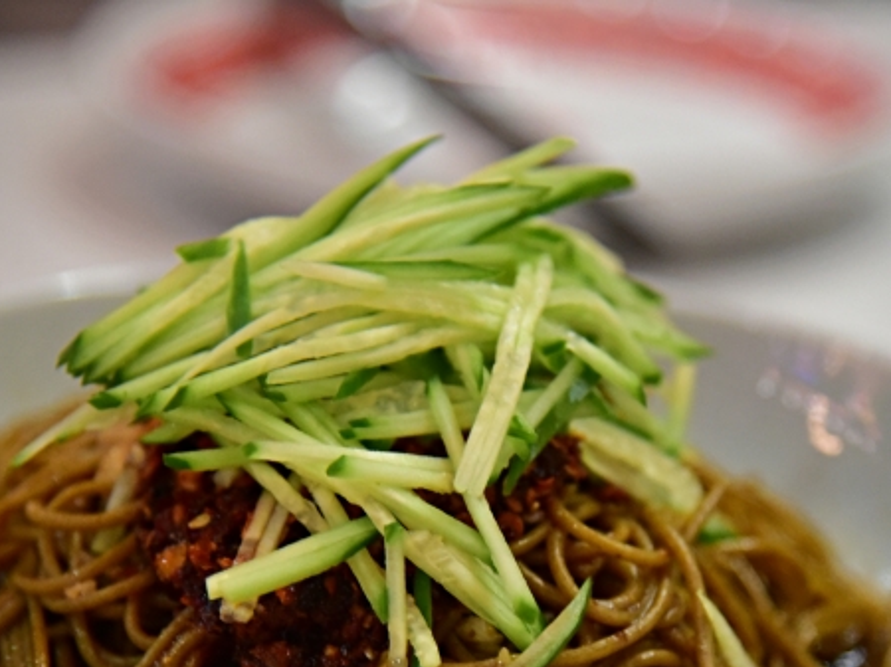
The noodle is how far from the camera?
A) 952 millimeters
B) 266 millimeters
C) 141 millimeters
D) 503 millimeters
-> B
